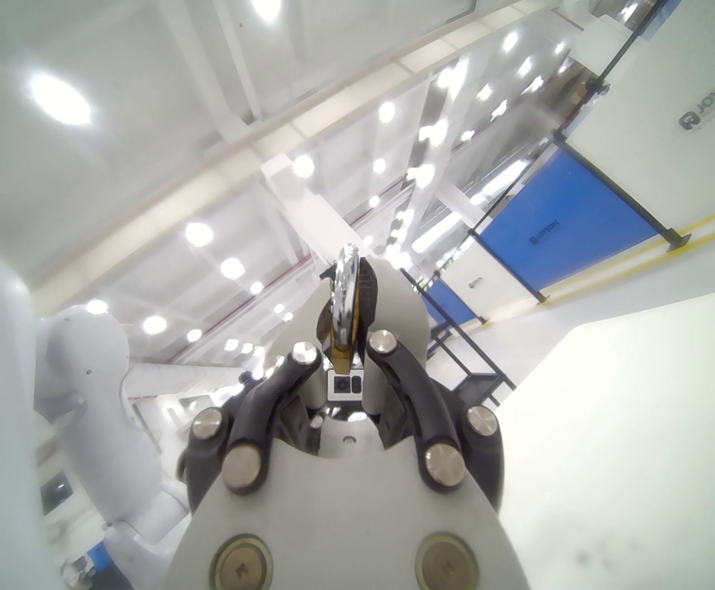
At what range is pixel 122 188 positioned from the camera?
2.489m

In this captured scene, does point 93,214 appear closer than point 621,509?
No

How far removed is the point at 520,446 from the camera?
40.7cm

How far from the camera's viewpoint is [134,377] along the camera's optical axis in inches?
157.85

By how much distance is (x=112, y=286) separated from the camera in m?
2.984

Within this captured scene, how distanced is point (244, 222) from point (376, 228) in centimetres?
278.8

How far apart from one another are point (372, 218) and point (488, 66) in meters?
3.031

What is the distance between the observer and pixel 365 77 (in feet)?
10.126

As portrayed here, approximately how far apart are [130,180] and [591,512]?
3506mm

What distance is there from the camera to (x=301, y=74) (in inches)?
108.28

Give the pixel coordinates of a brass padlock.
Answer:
(344, 312)

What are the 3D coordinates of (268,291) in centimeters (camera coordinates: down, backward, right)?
(14.9, -514.1, -162.4)

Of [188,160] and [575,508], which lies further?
[188,160]

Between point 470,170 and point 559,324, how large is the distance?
14.489ft

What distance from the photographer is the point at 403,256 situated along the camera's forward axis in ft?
19.437

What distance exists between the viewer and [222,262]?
155.33 inches

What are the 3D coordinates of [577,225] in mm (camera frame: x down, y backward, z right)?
(-470, -2101, 1833)

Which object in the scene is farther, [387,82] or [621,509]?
[387,82]
